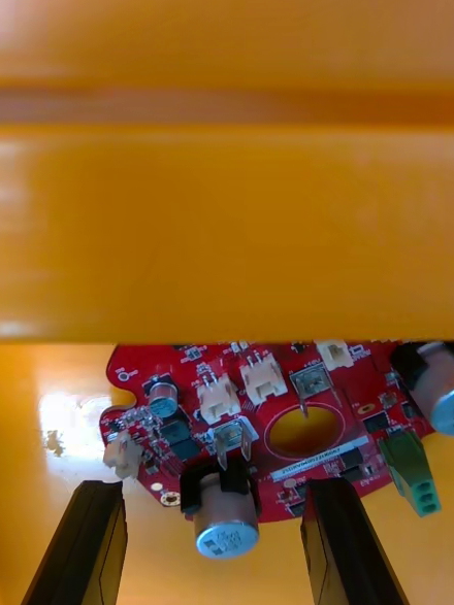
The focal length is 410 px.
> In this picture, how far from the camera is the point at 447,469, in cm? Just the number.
12.4
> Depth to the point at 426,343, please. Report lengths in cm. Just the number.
9.2
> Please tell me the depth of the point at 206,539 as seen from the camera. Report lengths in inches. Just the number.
3.8
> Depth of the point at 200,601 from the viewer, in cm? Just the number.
14.8
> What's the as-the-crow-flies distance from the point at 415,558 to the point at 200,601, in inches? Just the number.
3.1
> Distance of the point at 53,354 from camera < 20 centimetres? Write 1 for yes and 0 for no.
1
